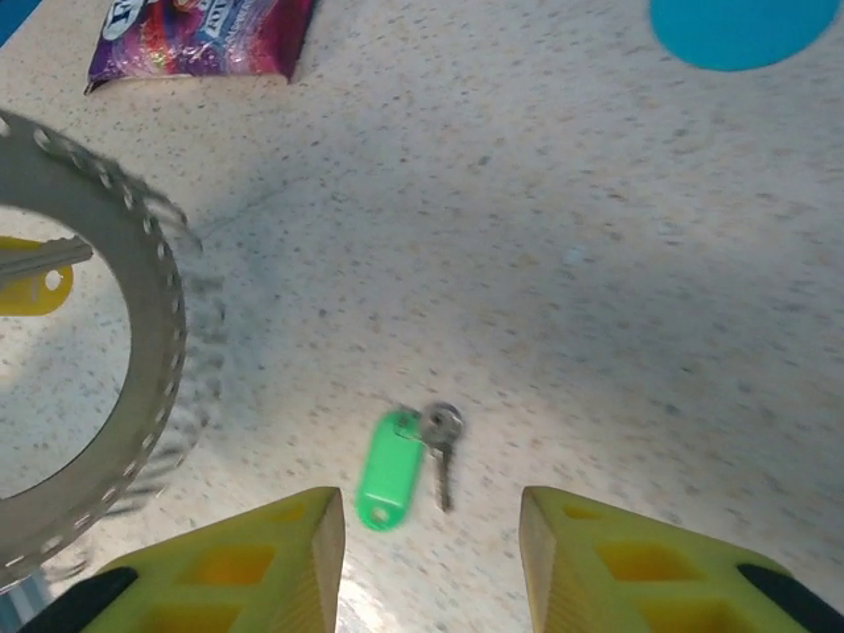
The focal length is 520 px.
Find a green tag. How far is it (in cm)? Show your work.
Position in the image: (393, 460)
Endpoints: (376, 529), (407, 409)
Apparent size = √((407 - 376)² + (529 - 409)²) = 124 px
Actual size ≈ 5.0 cm
Distance from the camera = focal length × actual size / apparent size = 520 × 5.0 / 124 = 21.0 cm
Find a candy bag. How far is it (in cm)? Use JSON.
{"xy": [150, 38], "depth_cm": 30.6}
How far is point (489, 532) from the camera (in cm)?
19.9
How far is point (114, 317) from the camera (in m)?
0.287
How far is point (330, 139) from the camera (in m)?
0.275
